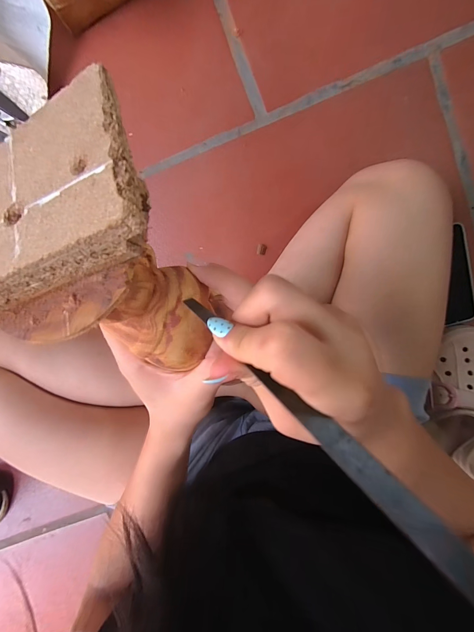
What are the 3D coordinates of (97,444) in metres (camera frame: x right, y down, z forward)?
(-0.169, 0.156, 0.342)

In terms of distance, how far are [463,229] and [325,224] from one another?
26.7 cm

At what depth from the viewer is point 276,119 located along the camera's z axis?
17.12 inches

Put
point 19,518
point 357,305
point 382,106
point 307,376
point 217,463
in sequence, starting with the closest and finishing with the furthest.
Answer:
point 307,376
point 357,305
point 217,463
point 382,106
point 19,518

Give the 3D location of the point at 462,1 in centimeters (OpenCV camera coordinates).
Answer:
(32.6, -45.4, 40.7)

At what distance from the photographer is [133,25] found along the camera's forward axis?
1.379ft

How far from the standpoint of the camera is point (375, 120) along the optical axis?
42.0cm

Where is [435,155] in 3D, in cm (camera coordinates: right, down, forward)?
(30.5, -24.7, 43.4)

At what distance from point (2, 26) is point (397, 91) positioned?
591 millimetres

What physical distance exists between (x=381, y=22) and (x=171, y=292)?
0.554 meters

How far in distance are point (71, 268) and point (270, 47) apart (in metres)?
0.520

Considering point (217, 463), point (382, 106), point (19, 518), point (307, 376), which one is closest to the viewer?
point (307, 376)

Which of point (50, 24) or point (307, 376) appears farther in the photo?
point (50, 24)

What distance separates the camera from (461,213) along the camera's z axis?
0.448 m

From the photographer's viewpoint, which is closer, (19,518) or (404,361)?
(404,361)

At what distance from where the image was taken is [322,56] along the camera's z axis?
1.400 ft

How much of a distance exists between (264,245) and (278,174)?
0.358 ft

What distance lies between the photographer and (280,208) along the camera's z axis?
1.452ft

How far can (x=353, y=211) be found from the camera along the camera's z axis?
0.330 metres

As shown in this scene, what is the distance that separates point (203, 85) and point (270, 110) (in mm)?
108

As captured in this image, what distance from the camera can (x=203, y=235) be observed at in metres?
0.458

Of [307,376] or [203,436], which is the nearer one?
[307,376]

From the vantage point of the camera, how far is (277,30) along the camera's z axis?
0.424 metres
